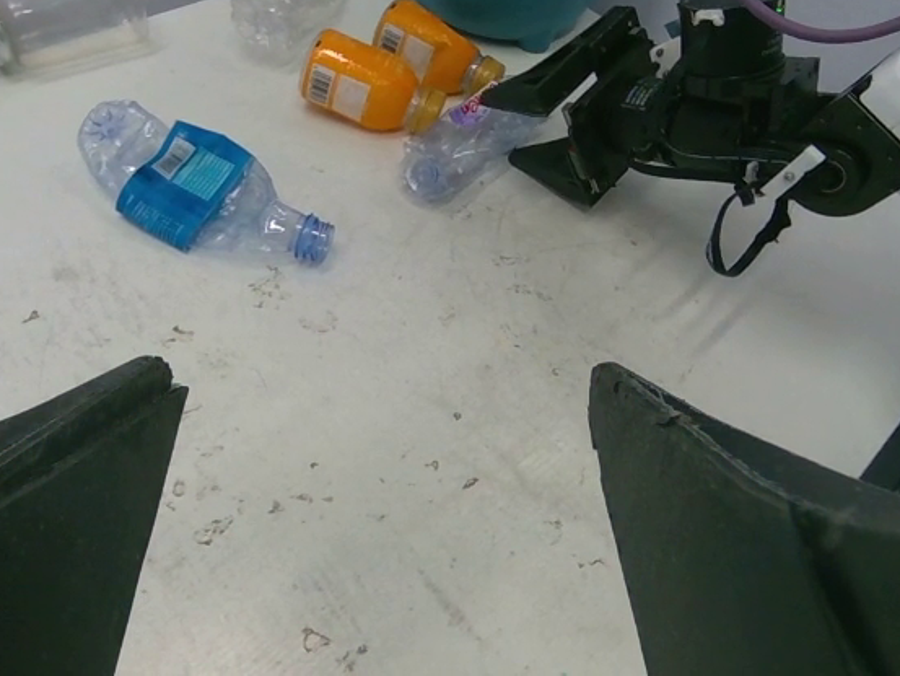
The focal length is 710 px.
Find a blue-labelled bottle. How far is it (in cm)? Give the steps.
Pixel: (184, 179)
Opposite edges: (78, 131), (327, 255)
Size in pixels = √((327 - 78)² + (255 - 131)²) = 278 px
Physical size ≈ 20.8 cm
Distance = focal length · physical size / size in pixels = 710 · 20.8 / 278 = 53.1 cm
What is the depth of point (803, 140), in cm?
41.5
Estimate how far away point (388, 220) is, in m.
0.543
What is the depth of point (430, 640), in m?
0.357
